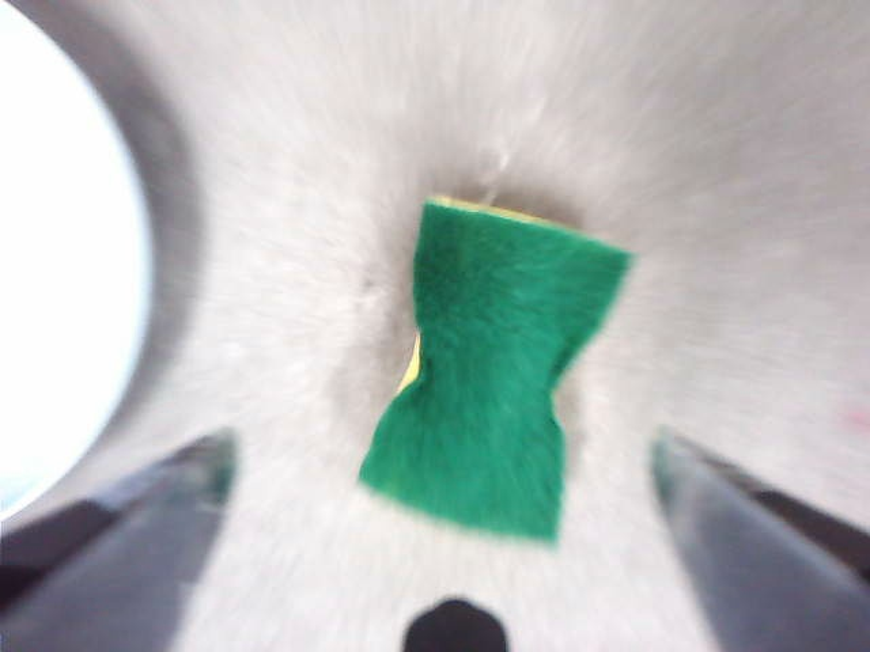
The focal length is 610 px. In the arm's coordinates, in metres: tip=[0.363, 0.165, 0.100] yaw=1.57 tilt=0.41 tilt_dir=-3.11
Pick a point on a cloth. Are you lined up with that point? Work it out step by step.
Cloth: at (496, 364)
Spot straight below the gripper: (446, 413)
Offset right in the picture ≈ 0.016 m
Offset up in the picture ≈ 0.016 m
Picture right, in the arm's axes = (cos(yaw), sin(yaw)) = (cos(1.57), sin(1.57)) = (0.001, 1.000)
Picture up, in the arm's axes = (-sin(yaw), cos(yaw)) = (-1.000, 0.001)
Move = offset right * picture right + offset up * picture up = 0.016 * (0.001, 1.000) + 0.016 * (-1.000, 0.001) = (-0.016, 0.016) m
Target = tip + move = (0.363, 0.165) + (-0.016, 0.016) = (0.347, 0.181) m
Length of the move = sqrt((-0.016)^2 + 0.016^2) = 0.023 m
Lined up (within 0.02 m)? 0.023 >= 0.02, so no
